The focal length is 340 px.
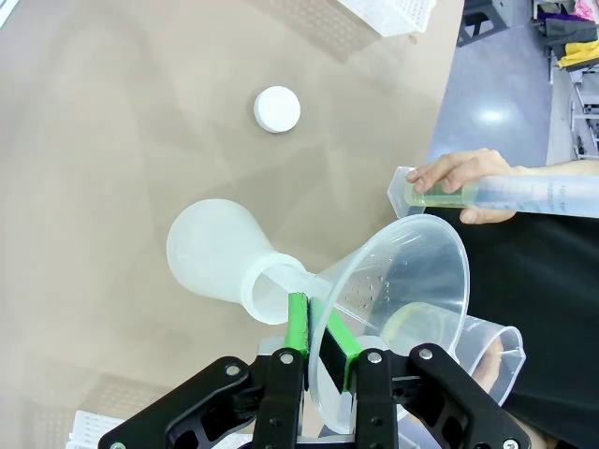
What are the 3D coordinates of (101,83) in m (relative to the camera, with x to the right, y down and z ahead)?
(-0.201, -0.148, 0.279)

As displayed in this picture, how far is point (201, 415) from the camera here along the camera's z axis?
92 mm

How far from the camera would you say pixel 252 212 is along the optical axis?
0.383 metres

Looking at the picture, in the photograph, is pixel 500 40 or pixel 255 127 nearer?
pixel 255 127

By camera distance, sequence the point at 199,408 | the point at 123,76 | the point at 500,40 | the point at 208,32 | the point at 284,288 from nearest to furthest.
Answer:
the point at 199,408, the point at 284,288, the point at 123,76, the point at 208,32, the point at 500,40

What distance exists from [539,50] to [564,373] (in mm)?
3795

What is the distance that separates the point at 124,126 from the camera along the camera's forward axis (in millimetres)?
299

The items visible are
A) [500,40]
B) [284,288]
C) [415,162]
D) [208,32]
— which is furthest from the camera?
[500,40]

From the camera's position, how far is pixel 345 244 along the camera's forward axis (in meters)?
0.456

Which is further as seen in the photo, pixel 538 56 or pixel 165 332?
pixel 538 56

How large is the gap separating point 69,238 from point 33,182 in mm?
70

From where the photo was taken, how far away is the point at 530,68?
2.446 metres

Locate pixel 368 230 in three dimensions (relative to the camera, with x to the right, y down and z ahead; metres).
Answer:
(0.095, 0.000, 0.474)

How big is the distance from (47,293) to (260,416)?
12.36 inches

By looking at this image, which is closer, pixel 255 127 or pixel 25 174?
pixel 25 174

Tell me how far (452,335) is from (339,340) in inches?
4.46

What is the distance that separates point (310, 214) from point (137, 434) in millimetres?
360

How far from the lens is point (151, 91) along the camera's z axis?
0.307 m

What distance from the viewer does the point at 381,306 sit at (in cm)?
22.1

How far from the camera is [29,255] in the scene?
0.864 ft

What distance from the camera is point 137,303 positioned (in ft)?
1.075

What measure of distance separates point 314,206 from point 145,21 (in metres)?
0.300

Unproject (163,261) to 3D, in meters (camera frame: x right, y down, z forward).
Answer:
(-0.145, 0.033, 0.339)
